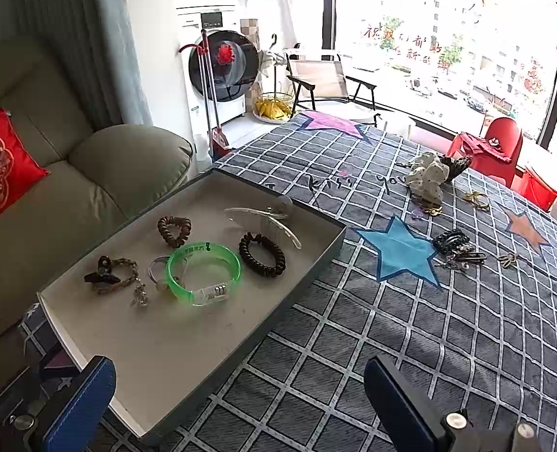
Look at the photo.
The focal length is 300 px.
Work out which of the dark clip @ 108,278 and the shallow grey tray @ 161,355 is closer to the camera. the shallow grey tray
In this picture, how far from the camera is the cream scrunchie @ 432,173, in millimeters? 433 mm
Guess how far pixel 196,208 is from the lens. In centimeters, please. 38.9 cm
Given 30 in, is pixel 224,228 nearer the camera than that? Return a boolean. true
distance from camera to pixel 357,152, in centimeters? 55.8 cm
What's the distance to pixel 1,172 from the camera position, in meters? 0.580 m
